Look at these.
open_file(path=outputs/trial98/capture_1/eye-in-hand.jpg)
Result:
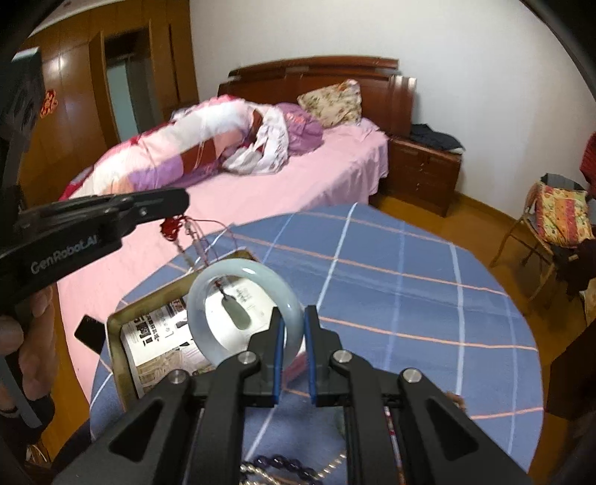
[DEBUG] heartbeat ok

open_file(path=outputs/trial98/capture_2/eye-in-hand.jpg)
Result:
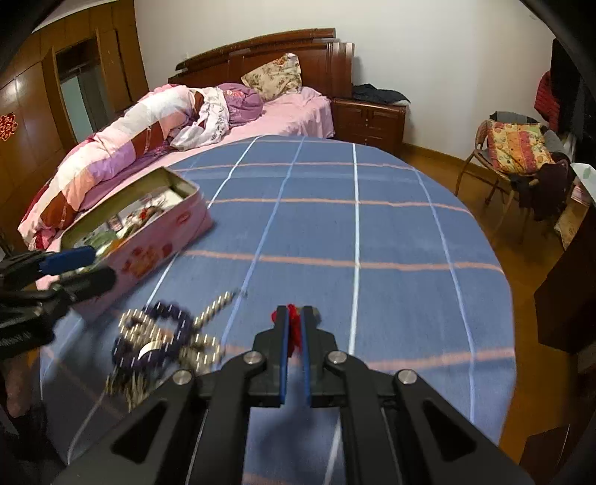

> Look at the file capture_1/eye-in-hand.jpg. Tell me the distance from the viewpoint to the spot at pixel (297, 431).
About 15.9 centimetres.
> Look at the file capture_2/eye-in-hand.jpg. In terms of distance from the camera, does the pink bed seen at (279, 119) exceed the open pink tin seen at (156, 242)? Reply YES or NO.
YES.
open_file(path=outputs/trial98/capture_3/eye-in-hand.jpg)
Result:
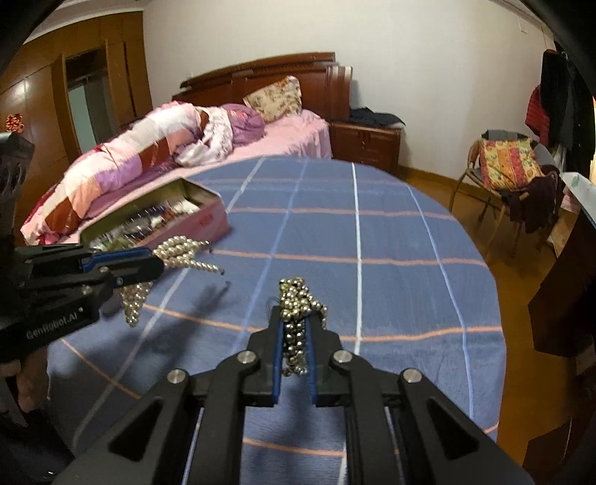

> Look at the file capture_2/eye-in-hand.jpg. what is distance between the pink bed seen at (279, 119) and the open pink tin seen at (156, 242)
About 109.2 centimetres.
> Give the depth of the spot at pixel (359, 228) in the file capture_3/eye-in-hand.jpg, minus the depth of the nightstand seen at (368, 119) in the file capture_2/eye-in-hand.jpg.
-103.1 centimetres.
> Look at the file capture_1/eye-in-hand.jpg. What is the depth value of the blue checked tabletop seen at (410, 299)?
About 24.9 centimetres.
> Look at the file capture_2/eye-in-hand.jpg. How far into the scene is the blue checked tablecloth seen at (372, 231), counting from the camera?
About 21.5 centimetres.
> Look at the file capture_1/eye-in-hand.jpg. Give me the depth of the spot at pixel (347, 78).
About 129.3 centimetres.
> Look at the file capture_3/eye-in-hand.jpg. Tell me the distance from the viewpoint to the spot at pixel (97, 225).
About 25.2 centimetres.
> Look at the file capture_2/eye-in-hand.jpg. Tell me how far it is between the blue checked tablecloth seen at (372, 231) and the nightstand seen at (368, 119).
About 147.8 centimetres.
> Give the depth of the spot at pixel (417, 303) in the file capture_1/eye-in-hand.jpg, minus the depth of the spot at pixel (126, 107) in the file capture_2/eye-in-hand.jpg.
-161.6 centimetres.
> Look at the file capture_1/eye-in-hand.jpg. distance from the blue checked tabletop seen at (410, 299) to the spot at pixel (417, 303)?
About 1.2 centimetres.
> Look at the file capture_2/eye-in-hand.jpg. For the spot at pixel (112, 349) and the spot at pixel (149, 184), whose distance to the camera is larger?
The spot at pixel (149, 184).
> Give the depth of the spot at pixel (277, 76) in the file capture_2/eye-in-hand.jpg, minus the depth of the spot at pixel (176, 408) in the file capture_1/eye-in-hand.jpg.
121.9 centimetres.
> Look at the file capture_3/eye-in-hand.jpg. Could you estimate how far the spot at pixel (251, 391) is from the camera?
About 6.3 centimetres.
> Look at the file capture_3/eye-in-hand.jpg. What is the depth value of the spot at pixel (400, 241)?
About 24.0 centimetres.
